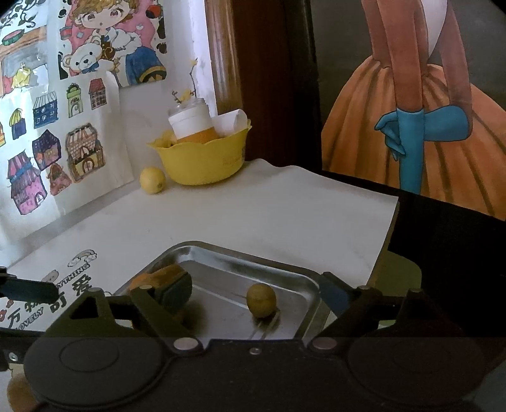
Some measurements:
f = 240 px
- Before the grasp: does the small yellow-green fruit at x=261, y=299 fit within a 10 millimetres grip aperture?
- No.
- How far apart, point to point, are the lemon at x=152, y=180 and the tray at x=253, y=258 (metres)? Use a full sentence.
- The distance separating the lemon at x=152, y=180 and the tray at x=253, y=258 is roughly 0.304 metres.
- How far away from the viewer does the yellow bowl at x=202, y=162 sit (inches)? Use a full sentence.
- Looking through the camera, the yellow bowl at x=202, y=162 is about 16.0 inches away.
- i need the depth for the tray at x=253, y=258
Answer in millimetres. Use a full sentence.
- Relative to the camera, the tray at x=253, y=258 sits at a depth of 243 millimetres.
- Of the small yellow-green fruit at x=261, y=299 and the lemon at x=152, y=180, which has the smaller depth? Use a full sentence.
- Weighing the small yellow-green fruit at x=261, y=299 against the lemon at x=152, y=180 for camera distance, the nearer is the small yellow-green fruit.
